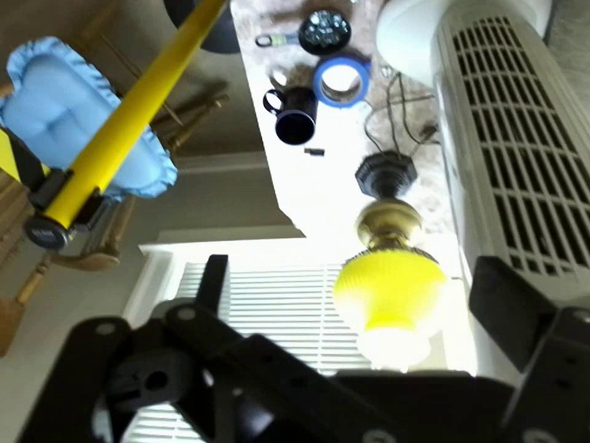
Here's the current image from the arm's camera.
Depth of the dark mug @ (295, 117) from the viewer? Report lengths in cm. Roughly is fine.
around 89 cm
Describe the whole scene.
The view is rotated, showing a light tabletop with a dark mug, a roll of blue tape, a lit lamp with a yellow shade and a white vented appliance. Wooden chairs, one with a light blue ruffled cushion, and a yellow pole are on the left, and a bright window with blinds is behind. Black gripper parts fill the bottom of the view.
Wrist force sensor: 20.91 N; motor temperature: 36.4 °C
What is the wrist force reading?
The wrist force sensor reads 20.91 N.
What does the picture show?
A gripper's camera view of a table with a glowing yellow lamp, a dark mug, blue tape and a white vented appliance, near a window and wooden chairs.
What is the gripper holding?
The gripper doesn't appear to be holding anything.
